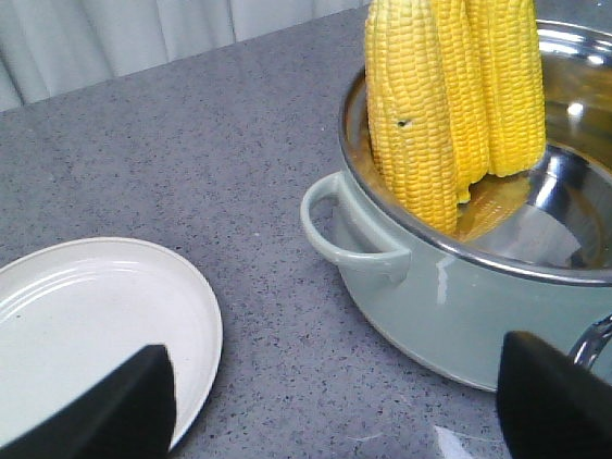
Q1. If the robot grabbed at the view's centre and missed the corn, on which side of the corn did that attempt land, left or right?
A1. Left.

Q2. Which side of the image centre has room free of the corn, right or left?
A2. Left.

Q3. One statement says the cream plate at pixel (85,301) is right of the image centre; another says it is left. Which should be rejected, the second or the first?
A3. The first.

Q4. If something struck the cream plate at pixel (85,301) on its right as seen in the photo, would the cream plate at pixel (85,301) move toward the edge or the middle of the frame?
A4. The edge.

